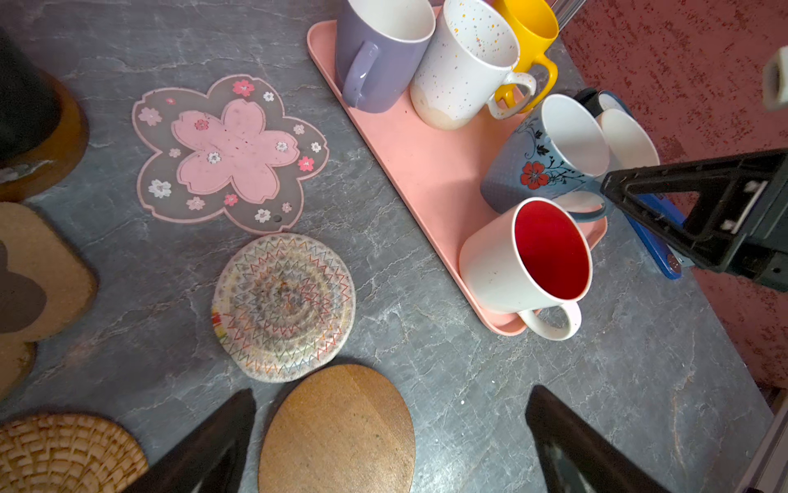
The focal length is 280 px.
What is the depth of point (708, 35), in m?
0.426
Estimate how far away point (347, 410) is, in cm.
20.3
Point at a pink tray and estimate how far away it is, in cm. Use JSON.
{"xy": [436, 163], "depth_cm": 32.1}
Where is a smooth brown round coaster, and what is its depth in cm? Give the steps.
Location: (340, 438)
Edge pixels: (269, 428), (413, 428)
Size in pixels = 413 - 269 = 144 px
Actual size ≈ 10.4 cm
Depth = focal length · actual size / size in pixels = 280 · 10.4 / 144 = 20.2 cm
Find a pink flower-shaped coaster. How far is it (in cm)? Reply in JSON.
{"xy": [234, 160], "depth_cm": 24.1}
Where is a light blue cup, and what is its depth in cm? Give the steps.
Location: (554, 155)
Edge pixels: (513, 133), (572, 190)
Size in pixels = √((572 - 513)² + (190 - 133)²) = 82 px
Actual size ≈ 7.5 cm
Depth = focal length · actual size / size in pixels = 280 · 7.5 / 82 = 25.6 cm
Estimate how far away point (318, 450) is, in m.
0.190
